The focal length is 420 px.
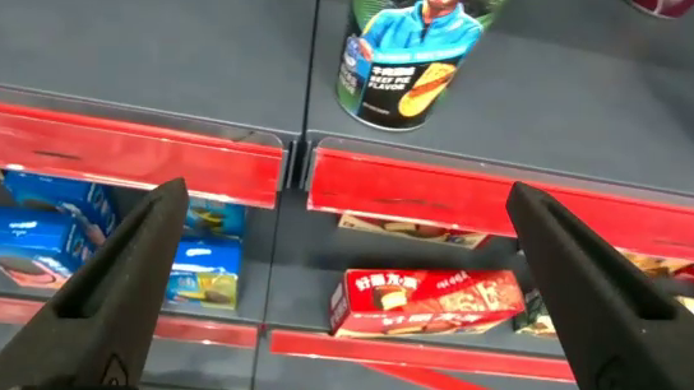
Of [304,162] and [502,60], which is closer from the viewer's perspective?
[304,162]

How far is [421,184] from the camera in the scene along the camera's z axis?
0.256m

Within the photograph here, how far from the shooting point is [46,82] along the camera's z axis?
22.0cm

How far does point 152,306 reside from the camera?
9.4 centimetres

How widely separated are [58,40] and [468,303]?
1.635 feet

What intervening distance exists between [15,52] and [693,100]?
0.457 meters

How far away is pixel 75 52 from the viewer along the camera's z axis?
0.234m

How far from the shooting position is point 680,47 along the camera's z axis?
36.1cm

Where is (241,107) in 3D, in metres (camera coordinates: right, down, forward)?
(-0.062, -0.051, 0.241)

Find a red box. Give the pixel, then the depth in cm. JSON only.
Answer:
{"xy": [426, 301], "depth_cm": 52.7}

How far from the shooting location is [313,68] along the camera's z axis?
0.269m

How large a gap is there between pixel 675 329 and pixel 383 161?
18.0 cm

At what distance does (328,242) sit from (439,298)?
20.0 cm

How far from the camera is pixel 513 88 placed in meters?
0.294

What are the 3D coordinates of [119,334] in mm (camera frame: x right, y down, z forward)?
(-44, 27, 76)

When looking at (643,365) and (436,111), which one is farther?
(436,111)

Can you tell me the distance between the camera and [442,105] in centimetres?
27.2
